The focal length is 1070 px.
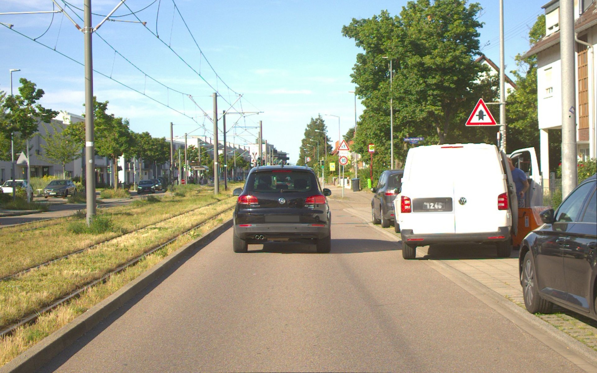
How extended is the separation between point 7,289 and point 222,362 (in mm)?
6211

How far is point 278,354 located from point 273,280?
604 centimetres

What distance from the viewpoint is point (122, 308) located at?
38.5ft

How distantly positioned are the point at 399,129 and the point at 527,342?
60.0m

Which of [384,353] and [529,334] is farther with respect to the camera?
[529,334]

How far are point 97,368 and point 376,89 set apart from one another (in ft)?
198

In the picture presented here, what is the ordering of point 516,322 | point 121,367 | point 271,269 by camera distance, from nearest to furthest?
point 121,367 → point 516,322 → point 271,269

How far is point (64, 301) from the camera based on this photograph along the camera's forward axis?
43.0 ft

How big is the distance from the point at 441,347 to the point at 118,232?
18.4m

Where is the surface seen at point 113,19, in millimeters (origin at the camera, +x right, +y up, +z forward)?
(-4768, 4247, 27833)

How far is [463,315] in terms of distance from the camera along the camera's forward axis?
1111 centimetres

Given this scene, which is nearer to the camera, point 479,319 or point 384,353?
point 384,353

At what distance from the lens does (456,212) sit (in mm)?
17540

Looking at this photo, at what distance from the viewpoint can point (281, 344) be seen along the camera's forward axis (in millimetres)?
9359

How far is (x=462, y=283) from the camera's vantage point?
47.3ft

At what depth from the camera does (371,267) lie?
16.8m

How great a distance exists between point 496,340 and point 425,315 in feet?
5.57

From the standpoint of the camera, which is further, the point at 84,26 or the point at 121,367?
the point at 84,26

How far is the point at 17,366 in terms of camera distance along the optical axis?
27.3 ft

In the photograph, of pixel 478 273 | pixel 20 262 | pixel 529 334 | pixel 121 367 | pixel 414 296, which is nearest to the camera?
pixel 121 367

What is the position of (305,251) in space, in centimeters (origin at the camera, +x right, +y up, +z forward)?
(18, -131, 2036)

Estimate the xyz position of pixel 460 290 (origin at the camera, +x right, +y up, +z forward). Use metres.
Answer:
(2.06, -1.35, 13.36)

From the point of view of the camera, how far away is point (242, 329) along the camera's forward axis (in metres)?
10.2
